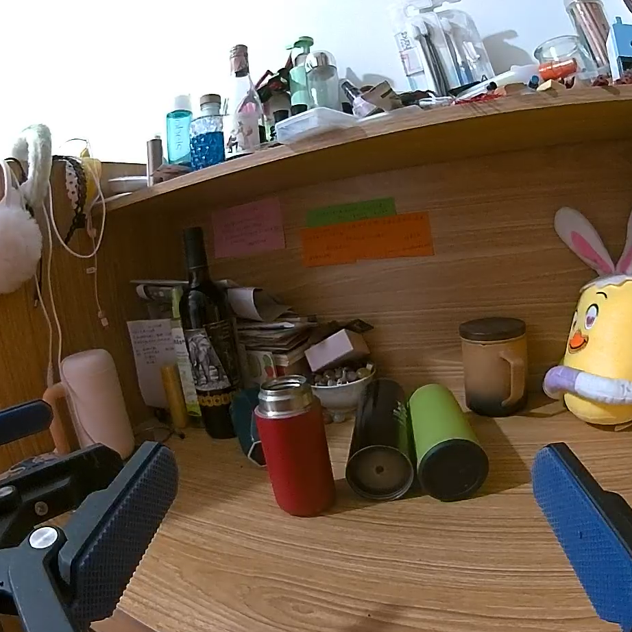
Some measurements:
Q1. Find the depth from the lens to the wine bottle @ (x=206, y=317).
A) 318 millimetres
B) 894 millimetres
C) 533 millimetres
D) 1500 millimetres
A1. C

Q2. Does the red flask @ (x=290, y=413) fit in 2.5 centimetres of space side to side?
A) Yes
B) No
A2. B

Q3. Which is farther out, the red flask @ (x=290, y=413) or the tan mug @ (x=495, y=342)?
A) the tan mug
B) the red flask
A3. A

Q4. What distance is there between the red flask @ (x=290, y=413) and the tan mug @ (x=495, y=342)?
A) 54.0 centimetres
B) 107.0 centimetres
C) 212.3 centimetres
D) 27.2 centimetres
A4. D

